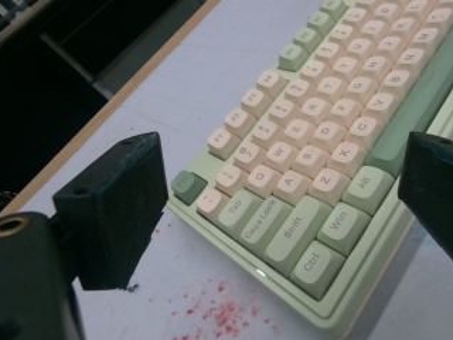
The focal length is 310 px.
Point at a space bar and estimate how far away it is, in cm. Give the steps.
Position in the image: (421, 106)
Edges: (415, 84), (442, 101)
Size in the image = √((442 - 415)² + (101 - 84)²) = 32 px
Actual size ≈ 1.7 cm
Distance = focal length × actual size / size in the image = 310 × 1.7 / 32 = 16.5 cm
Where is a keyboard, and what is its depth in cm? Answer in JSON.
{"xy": [381, 74], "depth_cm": 18.9}
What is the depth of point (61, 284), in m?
0.053
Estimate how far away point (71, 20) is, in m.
1.348
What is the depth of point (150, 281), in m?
0.214
